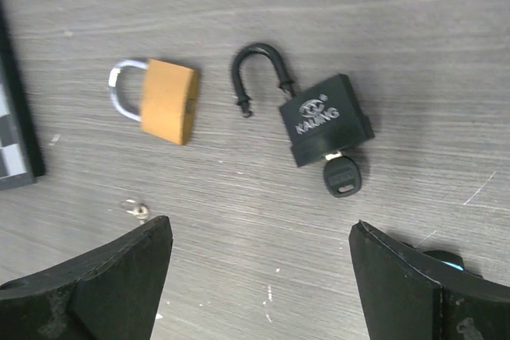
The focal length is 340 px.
1. Supposing the image were spun a quarter turn twice, would the yellow padlock @ (x=165, y=113) lie to the left or right of the black KAIJING padlock @ (x=326, y=120)?
right
2. Suppose the robot spins its wrist half a turn around the camera's viewing axis. Would the yellow padlock @ (x=165, y=113) then appear right or left of the black KAIJING padlock @ (x=326, y=120)?
right
